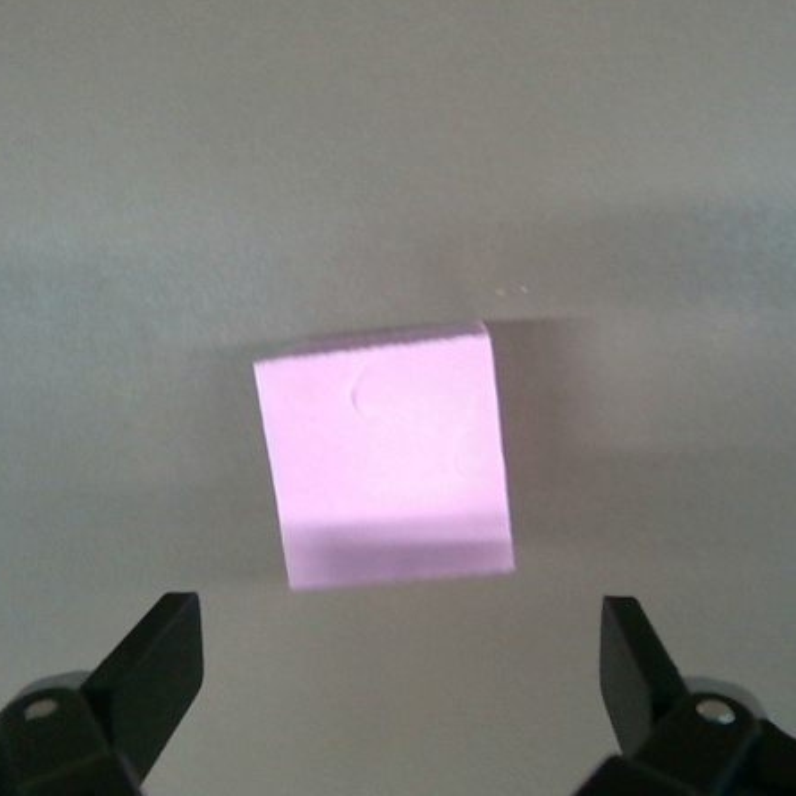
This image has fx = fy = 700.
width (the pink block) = 60 mm
